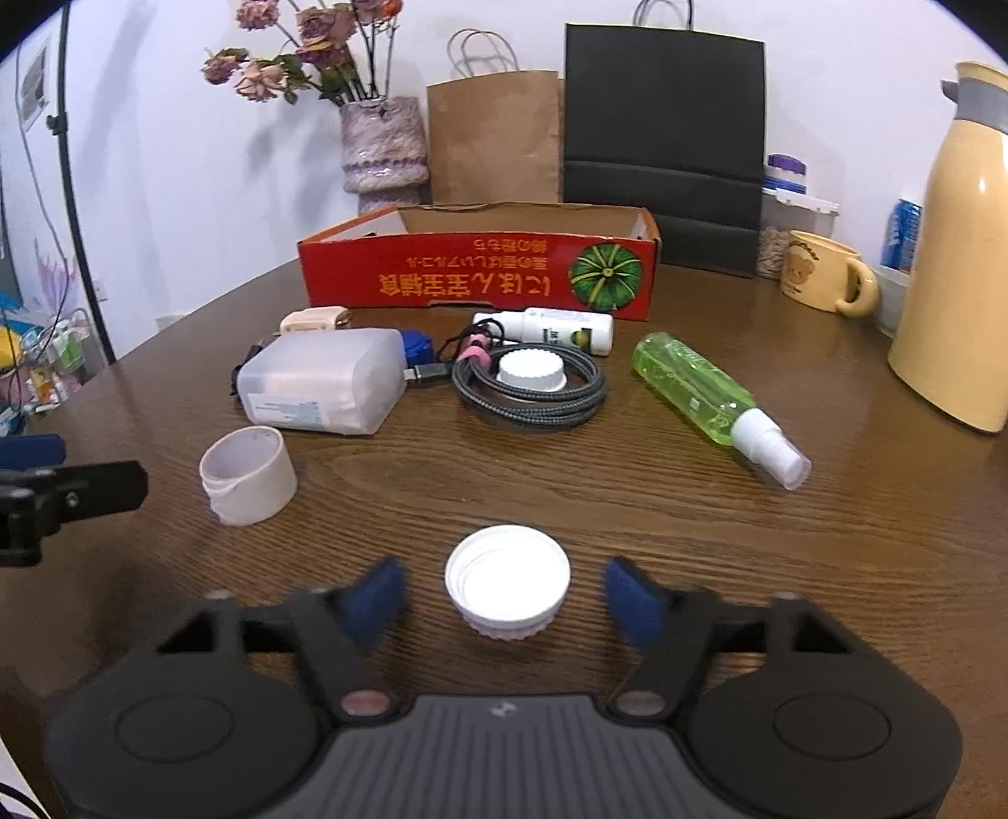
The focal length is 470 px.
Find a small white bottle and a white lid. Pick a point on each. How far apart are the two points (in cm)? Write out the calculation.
Small white bottle: at (545, 329), depth ≈ 30.8 cm
White lid: at (530, 382), depth ≈ 26.4 cm
Difference across the image ≈ 4.5 cm
Depth difference = 30.8 − 26.4 = 4.4 cm
Total distance = √(difference across the image² + depth difference²) = √(4.5² + 4.4²) = 6.3 cm
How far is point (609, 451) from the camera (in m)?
0.23
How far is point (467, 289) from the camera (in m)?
0.39
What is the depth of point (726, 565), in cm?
17.0
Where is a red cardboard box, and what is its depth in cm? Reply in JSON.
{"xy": [479, 278], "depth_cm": 37.6}
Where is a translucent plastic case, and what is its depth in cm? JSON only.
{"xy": [325, 391], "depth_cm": 22.6}
